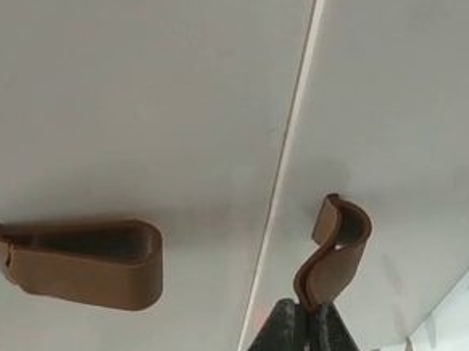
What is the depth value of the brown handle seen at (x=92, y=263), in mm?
Roughly 132mm from the viewpoint.
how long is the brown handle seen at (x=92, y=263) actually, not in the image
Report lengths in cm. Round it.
around 3cm
